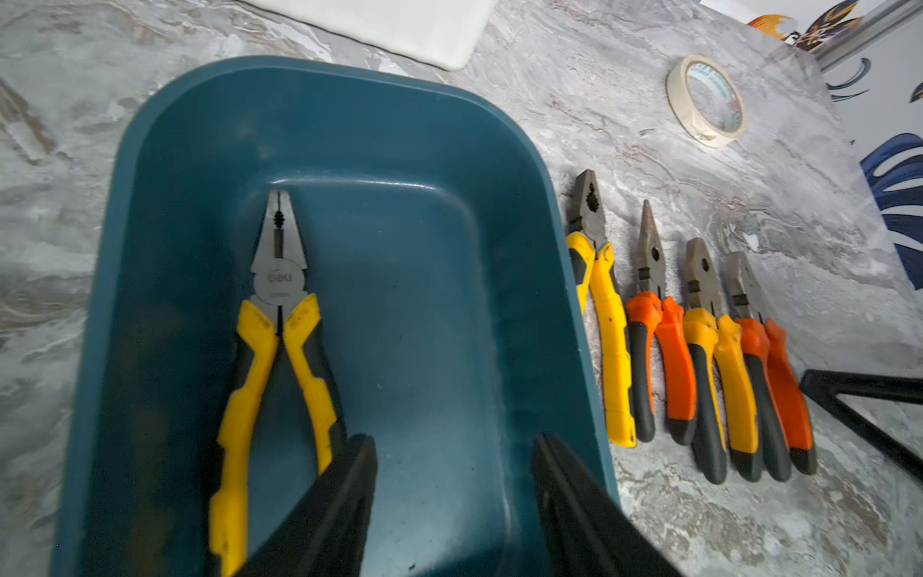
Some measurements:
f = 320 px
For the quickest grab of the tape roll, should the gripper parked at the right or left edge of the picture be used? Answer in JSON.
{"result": "right"}

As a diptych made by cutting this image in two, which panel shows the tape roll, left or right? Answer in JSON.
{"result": "right"}

